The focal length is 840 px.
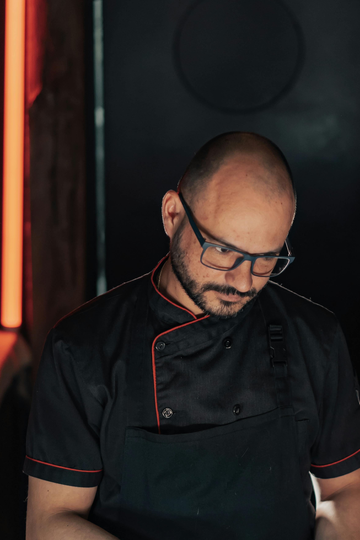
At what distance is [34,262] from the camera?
3.55 meters

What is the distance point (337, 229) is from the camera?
3614 mm

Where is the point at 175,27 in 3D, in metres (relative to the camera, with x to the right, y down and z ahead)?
(-0.02, -0.99, 3.54)

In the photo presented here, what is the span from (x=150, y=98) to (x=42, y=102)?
0.44 meters

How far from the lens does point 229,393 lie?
6.87ft

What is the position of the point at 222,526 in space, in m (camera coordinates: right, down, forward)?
(0.10, 0.64, 2.04)

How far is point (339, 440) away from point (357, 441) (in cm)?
6

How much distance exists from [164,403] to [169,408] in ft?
0.06

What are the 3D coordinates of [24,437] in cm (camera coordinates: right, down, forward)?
(-66, 71, 354)

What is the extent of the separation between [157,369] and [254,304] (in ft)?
1.13

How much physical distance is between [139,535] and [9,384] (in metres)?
1.60

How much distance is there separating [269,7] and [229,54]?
247 millimetres

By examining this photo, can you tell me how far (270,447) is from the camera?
2082 mm

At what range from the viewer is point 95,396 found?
6.79 ft

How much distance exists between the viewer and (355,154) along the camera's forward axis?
358cm

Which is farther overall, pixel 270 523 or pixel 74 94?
pixel 74 94

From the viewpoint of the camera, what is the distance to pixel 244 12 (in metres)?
3.52

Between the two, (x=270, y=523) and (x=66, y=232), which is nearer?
(x=270, y=523)

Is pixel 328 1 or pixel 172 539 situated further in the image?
pixel 328 1

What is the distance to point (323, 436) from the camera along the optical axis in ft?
7.20

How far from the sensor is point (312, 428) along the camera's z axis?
7.08ft
